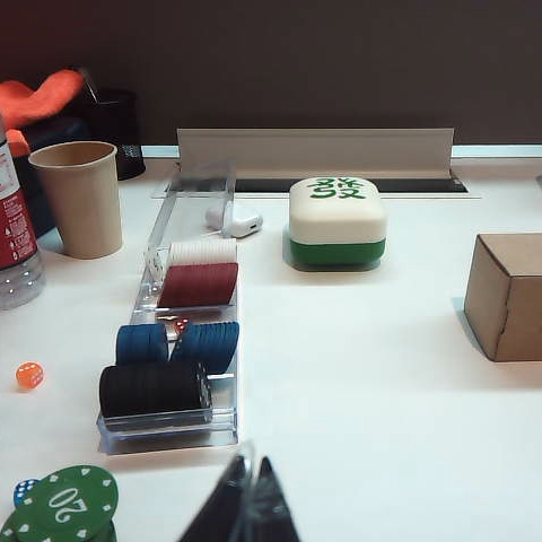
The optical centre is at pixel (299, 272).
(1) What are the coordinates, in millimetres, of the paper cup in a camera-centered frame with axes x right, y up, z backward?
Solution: -187, 87, -435
